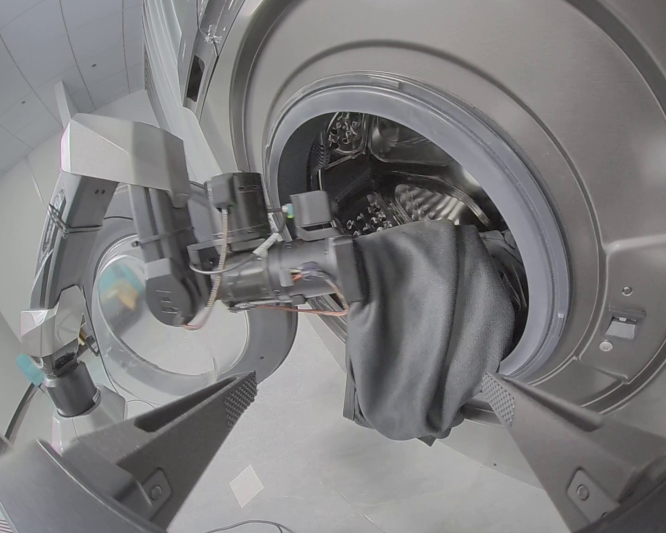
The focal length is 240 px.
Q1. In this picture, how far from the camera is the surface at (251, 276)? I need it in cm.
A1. 21.3

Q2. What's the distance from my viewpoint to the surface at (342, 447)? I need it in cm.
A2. 52.3

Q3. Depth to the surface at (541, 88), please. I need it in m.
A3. 0.056

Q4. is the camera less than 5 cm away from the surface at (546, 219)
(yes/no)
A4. no

